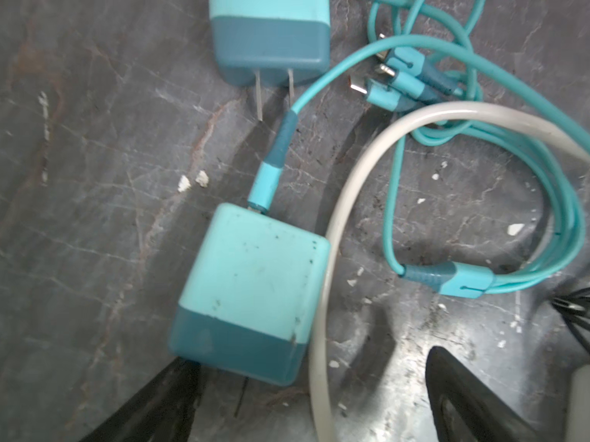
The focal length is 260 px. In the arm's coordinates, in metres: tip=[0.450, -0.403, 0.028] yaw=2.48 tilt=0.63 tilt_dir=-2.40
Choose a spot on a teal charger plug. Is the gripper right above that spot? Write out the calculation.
Teal charger plug: pixel (242, 327)
Going straight down, the gripper lands at: (311, 360)
Error right in the picture ≈ -0.024 m
Error up in the picture ≈ 0.016 m
Picture right, in the arm's axes = (cos(yaw), sin(yaw)) = (cos(2.48), sin(2.48)) = (-0.789, 0.614)
Picture up, in the arm's axes = (-sin(yaw), cos(yaw)) = (-0.614, -0.789)
Move = error right * picture right + error up * picture up = -0.024 * (-0.789, 0.614) + 0.016 * (-0.614, -0.789) = (0.009, -0.027) m
Target = tip + move = (0.450, -0.403) + (0.009, -0.027) = (0.459, -0.430) m
Length of the move = sqrt(0.009^2 + (-0.027)^2) = 0.028 m
Lined up (within 0.02 m)? 0.028 >= 0.02, so no
